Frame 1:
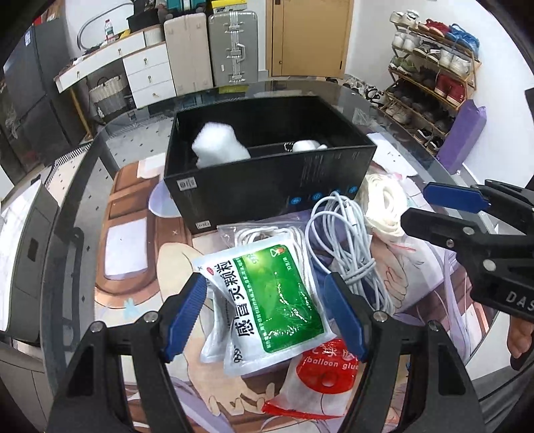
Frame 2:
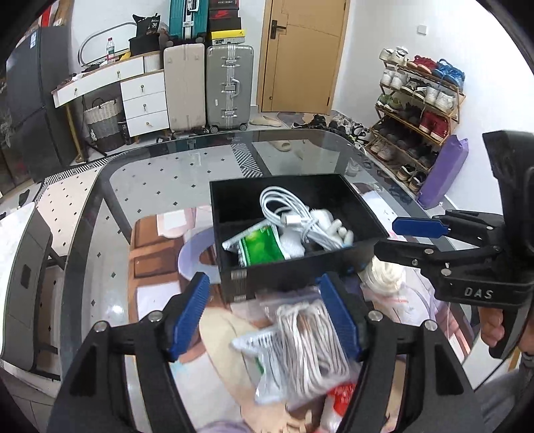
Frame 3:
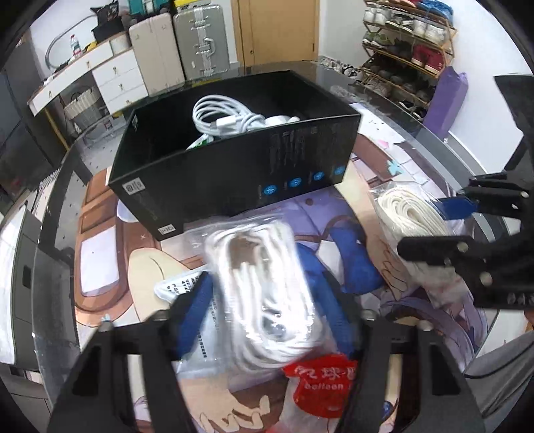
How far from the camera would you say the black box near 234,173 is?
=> Approx. 5 inches.
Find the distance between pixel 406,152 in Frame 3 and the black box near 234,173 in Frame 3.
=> Approx. 9 inches.
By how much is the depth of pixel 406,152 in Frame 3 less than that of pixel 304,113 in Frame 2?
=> 75 inches.
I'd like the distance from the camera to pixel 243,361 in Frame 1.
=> Approx. 4 inches.
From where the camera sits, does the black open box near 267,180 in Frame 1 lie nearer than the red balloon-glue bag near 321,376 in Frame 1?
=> No.
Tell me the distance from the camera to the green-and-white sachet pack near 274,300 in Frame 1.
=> Approx. 4 inches.
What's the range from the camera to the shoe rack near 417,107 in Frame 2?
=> Approx. 40 inches.
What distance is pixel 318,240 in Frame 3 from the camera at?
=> Approx. 6 inches.
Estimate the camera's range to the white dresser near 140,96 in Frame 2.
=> Approx. 42 inches.
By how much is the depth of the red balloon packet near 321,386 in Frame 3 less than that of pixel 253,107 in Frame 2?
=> 72 inches.
